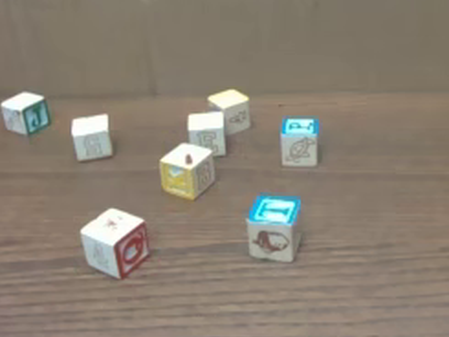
Name the side of the green-faced cube @ <24, 108> where the wooden cube @ <114, 235> is, left or right.
(A) left
(B) right
(B) right

I want a half-size crop that includes the green-faced cube @ <24, 108>. Which half do I discard, right or left?
(A) left
(B) right
(B) right

Tapping the wooden cube @ <114, 235> on its left edge sends it which way, toward the centre or away from the centre of the image?
(A) toward the centre
(B) away from the centre
(A) toward the centre

If you index the photo as a matrix with rows counted from the top, does the wooden cube @ <114, 235> sit in a later row than the green-faced cube @ <24, 108>?
(A) no
(B) yes
(B) yes

